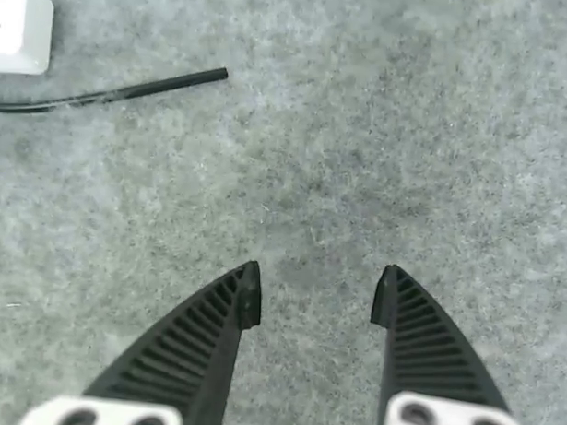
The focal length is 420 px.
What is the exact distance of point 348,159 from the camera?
0.533 ft

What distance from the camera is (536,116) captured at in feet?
0.551

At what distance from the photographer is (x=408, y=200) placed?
0.537 feet

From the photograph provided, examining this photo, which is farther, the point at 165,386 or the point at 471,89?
the point at 471,89

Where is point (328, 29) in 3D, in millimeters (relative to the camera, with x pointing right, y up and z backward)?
(18, 71, -162)

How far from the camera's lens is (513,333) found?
0.165m

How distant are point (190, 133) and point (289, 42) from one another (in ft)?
0.171

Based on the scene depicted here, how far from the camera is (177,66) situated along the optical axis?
0.158 metres

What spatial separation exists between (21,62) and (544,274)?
209mm

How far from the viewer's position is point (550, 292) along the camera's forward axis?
0.166 metres

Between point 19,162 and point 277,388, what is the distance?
0.127 m

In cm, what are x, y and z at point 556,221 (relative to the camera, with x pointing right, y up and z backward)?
(10.9, -0.4, -16.8)

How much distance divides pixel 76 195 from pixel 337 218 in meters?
0.098

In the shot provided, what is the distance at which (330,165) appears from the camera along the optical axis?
16.2cm

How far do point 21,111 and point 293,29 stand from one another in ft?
0.347

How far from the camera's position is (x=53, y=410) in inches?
2.78

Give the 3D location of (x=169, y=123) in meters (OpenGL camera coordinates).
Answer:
(-0.043, 0.034, -0.158)

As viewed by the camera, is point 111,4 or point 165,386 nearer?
point 165,386

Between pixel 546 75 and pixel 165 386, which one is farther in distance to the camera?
pixel 546 75

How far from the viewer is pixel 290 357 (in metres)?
0.159

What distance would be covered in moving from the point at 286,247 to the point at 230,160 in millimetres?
39
